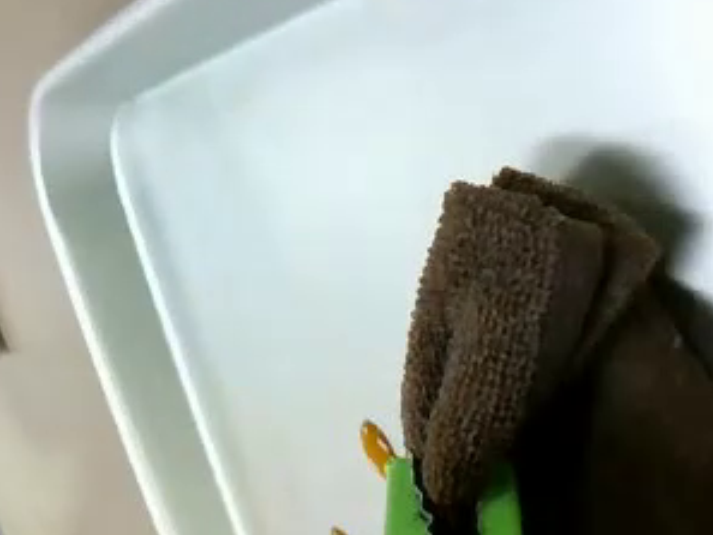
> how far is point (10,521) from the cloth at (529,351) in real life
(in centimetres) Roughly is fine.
89 centimeters.
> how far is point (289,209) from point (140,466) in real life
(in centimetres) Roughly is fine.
14 centimeters.
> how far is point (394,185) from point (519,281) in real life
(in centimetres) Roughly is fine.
7 centimeters.
